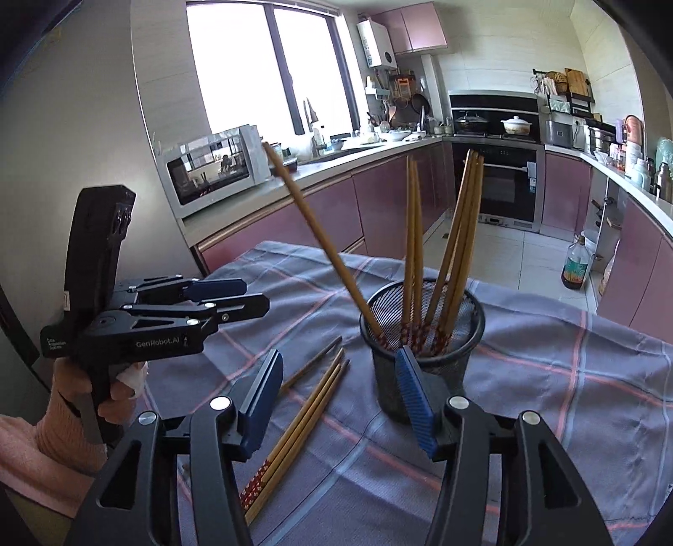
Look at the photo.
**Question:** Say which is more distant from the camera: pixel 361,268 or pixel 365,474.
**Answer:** pixel 361,268

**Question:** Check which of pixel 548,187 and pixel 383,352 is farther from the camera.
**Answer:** pixel 548,187

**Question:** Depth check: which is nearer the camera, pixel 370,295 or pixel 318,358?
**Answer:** pixel 318,358

